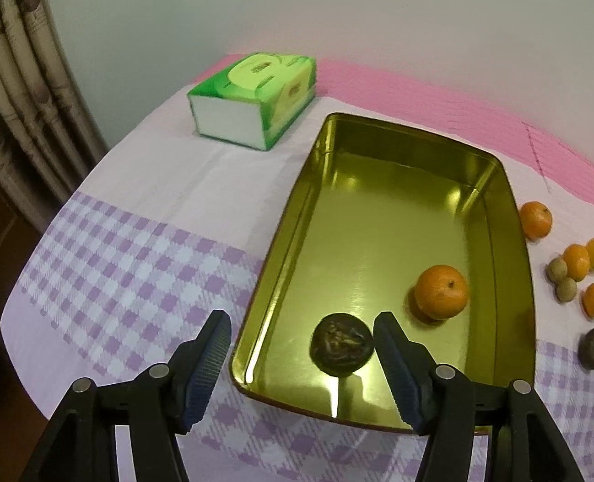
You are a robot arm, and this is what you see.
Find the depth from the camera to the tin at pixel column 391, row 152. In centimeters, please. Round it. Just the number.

25

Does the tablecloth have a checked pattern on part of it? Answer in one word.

Yes

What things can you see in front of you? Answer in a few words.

Gold tray, fruit, green-and-white pack, tablecloth, curtain

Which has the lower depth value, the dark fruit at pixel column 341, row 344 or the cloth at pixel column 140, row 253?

dark fruit

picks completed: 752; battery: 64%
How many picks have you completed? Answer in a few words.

752 picks

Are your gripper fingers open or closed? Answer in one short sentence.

My gripper fingers are open.

